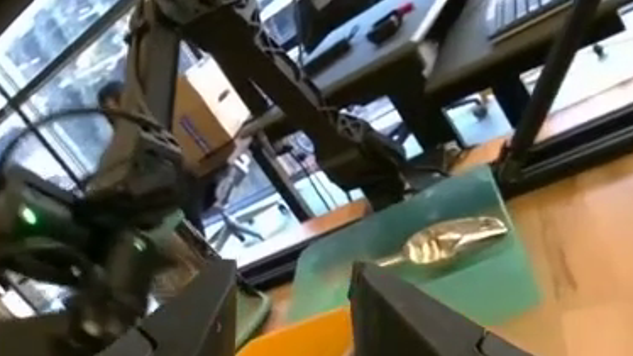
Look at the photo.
Please tell me the depth of the point at (586, 226) as seen from the camera.
A: 57.9 cm B: 30.4 cm C: 16.0 cm
A
Distance between the point at (87, 70) and the point at (586, 226) please
A: 377.5 cm B: 528.9 cm
A
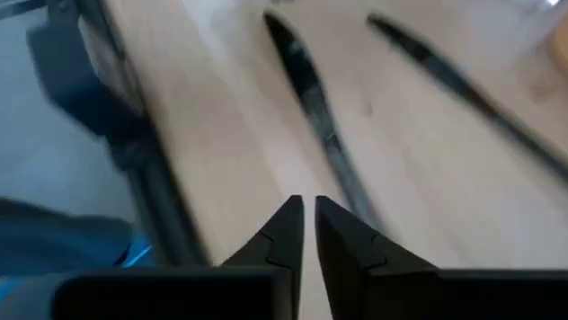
Please tell me the depth of the point at (273, 120) as seen from the camera.
A: 40.8 cm B: 8.7 cm C: 18.9 cm
C
Distance between the point at (122, 128) and the point at (273, 120) please
A: 5.1 cm B: 8.9 cm
B
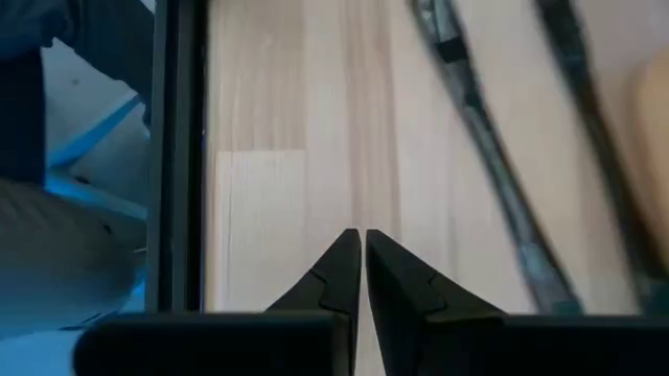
Please tell me the depth of the point at (481, 260) as seen from the camera.
A: 16.6 cm B: 44.3 cm C: 27.1 cm D: 10.1 cm
A
Distance between the point at (580, 327) and the point at (481, 260) please
A: 146.6 cm B: 30.8 cm C: 14.1 cm D: 67.2 cm
C
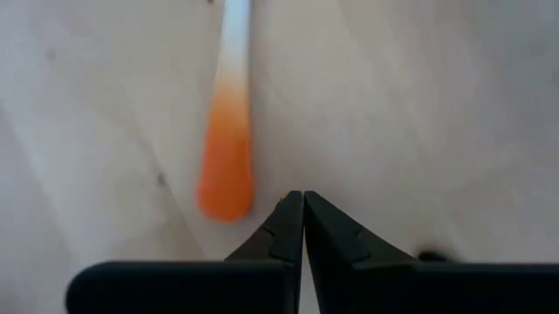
Please tell me the depth of the point at (482, 222) as seen from the camera.
A: 10.1 cm B: 4.8 cm
A
Distance between the point at (80, 112) and the point at (181, 208) please
A: 5.4 cm B: 2.4 cm
A
